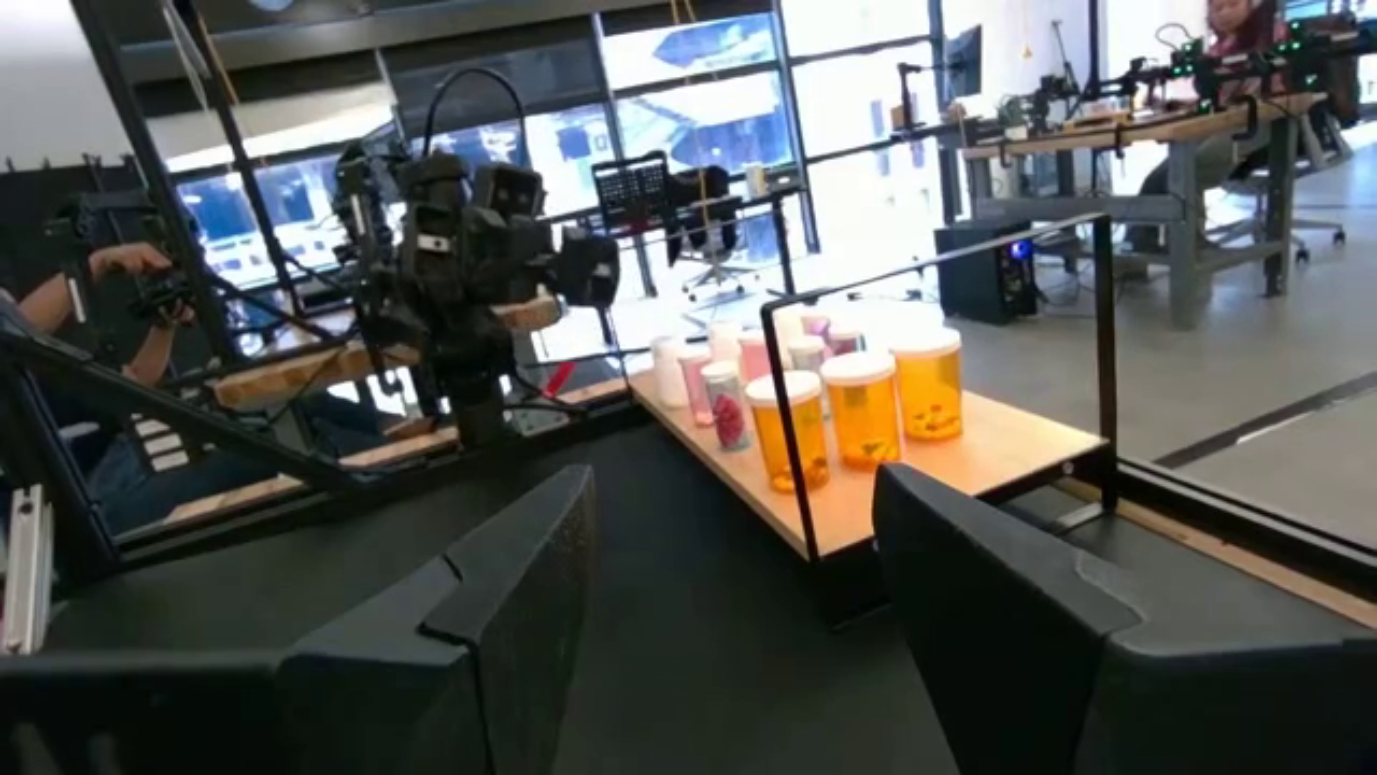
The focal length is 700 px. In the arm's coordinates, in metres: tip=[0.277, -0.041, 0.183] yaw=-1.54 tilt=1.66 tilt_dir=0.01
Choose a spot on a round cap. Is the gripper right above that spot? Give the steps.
Round cap: pixel (930, 343)
Going straight down, the gripper lands: below the image
Offset right in the image ≈ 0.133 m
Offset up in the image ≈ 0.333 m
Image right, in the arm's axes = (cos(yaw), sin(yaw)) = (cos(-1.54), sin(-1.54)) = (0.031, -1.000)
Image up, in the arm's axes = (-sin(yaw), cos(yaw)) = (1.000, 0.031)
Move = offset right × image right + offset up × image up = 0.133 × (0.031, -1.000) + 0.333 × (1.000, 0.031) = (0.337, -0.123) m
Target = tip + move = (0.277, -0.041) + (0.337, -0.123) = (0.614, -0.164) m
Distance to move = √(0.337² + (-0.123)²) = 0.359 m
Lined up (within 0.02 m)? 0.359 ≥ 0.02, so no
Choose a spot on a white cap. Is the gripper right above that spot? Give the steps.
White cap: pixel (853, 369)
Going straight down, the gripper lands: below the image
Offset right in the image ≈ 0.080 m
Offset up in the image ≈ 0.318 m
Image right, in the arm's axes = (cos(yaw), sin(yaw)) = (cos(-1.54), sin(-1.54)) = (0.031, -1.000)
Image up, in the arm's axes = (-sin(yaw), cos(yaw)) = (1.000, 0.031)
Move = offset right × image right + offset up × image up = 0.080 × (0.031, -1.000) + 0.318 × (1.000, 0.031) = (0.320, -0.070) m
Target = tip + move = (0.277, -0.041) + (0.320, -0.070) = (0.597, -0.111) m
Distance to move = √(0.320² + (-0.070)²) = 0.328 m
Lined up (within 0.02 m)? 0.328 ≥ 0.02, so no
